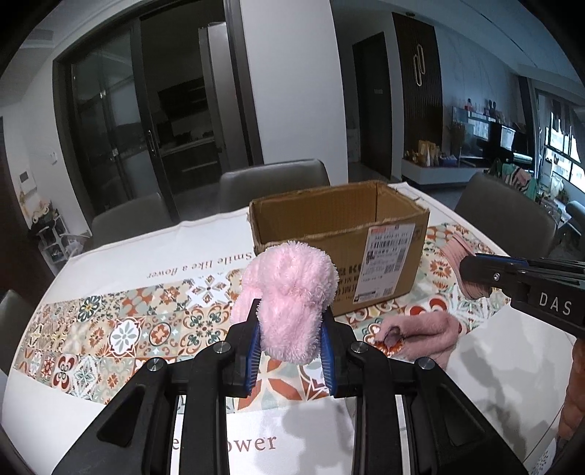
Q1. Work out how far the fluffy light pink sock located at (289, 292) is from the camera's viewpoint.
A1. 8 cm

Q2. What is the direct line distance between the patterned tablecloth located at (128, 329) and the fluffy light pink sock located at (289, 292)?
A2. 43 cm

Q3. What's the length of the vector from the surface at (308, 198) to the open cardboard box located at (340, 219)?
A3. 8 cm

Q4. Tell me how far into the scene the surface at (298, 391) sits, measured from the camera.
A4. 24 cm

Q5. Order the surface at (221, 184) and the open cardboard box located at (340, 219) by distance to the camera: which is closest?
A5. the open cardboard box located at (340, 219)

